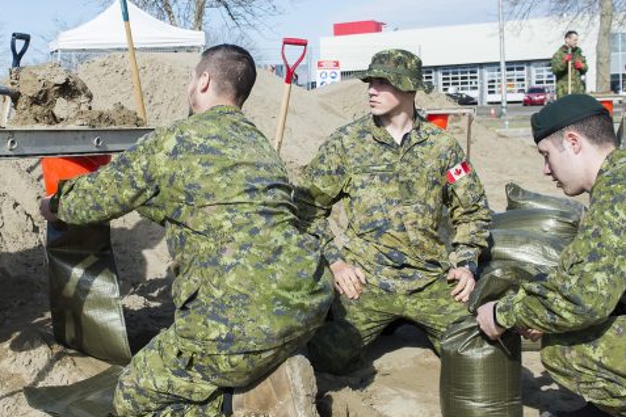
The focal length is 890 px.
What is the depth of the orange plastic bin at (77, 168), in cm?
423.0
